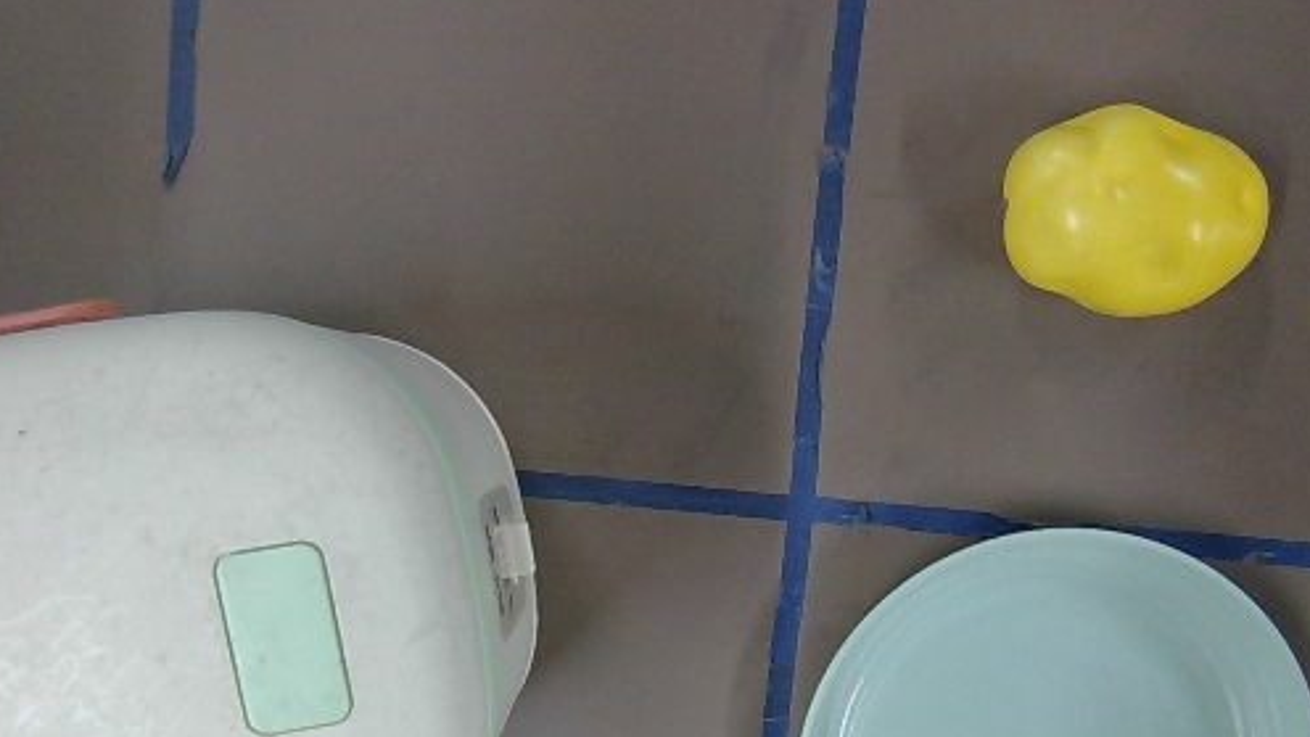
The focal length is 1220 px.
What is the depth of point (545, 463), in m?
0.472
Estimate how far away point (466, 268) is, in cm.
46.2
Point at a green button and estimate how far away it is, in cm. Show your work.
Pixel: (275, 590)
Edge pixels: (265, 549), (303, 727)
Span in pixels = √((303 − 265)² + (727 − 549)²) = 182 px
Real span ≈ 4.4 cm
Distance from the camera = focal length × real span / span in pixels = 1220 × 4.4 / 182 = 29.5 cm
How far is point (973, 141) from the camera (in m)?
0.455
